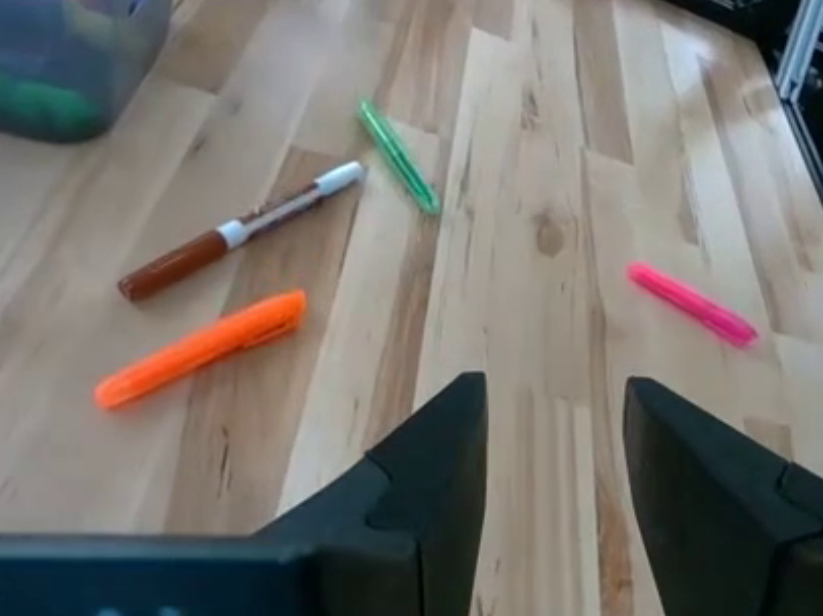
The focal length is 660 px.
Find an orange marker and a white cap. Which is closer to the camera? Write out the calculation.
Orange marker: pixel (264, 321), depth ≈ 27.4 cm
White cap: pixel (345, 175), depth ≈ 34.8 cm
Comparison: 27.4 < 34.8
Closer: orange marker
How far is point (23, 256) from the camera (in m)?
0.259
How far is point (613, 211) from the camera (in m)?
0.428
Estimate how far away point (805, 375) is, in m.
0.401
